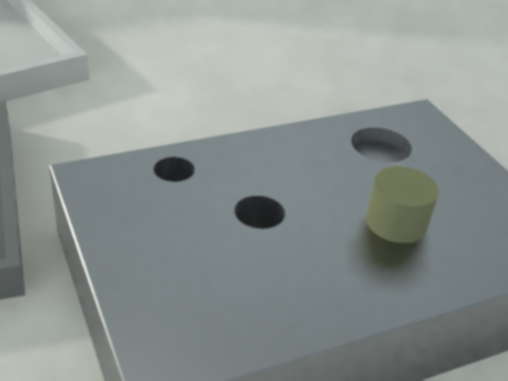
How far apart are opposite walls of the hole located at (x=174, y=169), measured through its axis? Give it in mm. 16 millimeters
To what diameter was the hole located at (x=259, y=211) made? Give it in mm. 18 millimeters
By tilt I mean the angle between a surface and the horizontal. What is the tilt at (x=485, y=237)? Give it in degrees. 0°
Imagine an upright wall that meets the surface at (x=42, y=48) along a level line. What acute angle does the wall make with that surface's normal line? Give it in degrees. 0°
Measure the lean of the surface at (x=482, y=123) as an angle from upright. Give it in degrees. 90°
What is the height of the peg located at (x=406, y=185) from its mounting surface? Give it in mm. 17 millimeters
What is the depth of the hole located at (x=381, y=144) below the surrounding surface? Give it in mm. 7 millimeters
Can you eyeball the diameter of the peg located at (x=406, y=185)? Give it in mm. 22 millimeters
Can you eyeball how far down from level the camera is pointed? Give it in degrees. 38°
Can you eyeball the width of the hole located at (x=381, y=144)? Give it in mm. 25 millimeters
